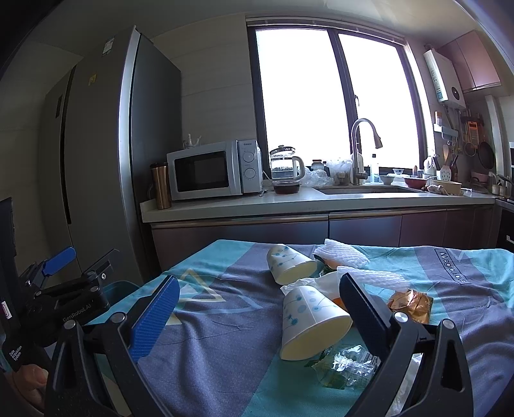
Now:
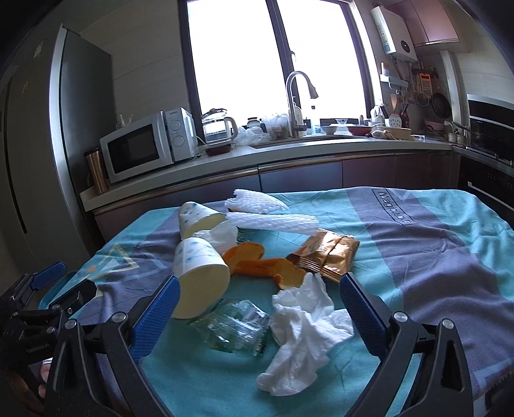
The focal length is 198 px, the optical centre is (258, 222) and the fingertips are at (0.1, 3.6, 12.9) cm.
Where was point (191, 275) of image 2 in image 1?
[322, 324]
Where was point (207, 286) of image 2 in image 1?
[328, 334]
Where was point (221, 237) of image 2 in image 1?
[327, 287]
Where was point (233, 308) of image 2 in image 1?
[350, 352]
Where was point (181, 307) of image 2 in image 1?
[292, 350]
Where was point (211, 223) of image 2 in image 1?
[306, 269]
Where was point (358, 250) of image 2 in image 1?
[432, 305]
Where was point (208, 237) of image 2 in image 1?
[315, 285]
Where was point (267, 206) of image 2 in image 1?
[359, 261]
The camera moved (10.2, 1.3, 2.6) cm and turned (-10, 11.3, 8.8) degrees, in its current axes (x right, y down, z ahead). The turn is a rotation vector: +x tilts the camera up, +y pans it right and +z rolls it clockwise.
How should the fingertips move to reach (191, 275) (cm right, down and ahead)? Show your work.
Match in image 1: (322, 324)
Lens distortion: too large to triangulate
Estimated depth ≈ 16.7 cm
Right of the camera ≈ -6.0 cm
Down from the camera ≈ 4.8 cm
From the fingertips = (right, down, depth) - fingertips = (-6.0, 4.8, 16.7) - (0.1, 3.6, 12.9) = (-6.1, 1.2, 3.8) cm
Is that point where the fingertips would close? no
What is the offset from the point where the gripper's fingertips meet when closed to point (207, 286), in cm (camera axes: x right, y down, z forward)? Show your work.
Match in image 1: (328, 334)
Lens distortion: too large to triangulate
Estimated depth ≈ 17.8 cm
Right of the camera ≈ -4.9 cm
Down from the camera ≈ 6.2 cm
From the fingertips = (right, down, depth) - fingertips = (-4.9, 6.2, 17.8) - (0.1, 3.6, 12.9) = (-5.0, 2.6, 4.9) cm
Is that point where the fingertips would close? no
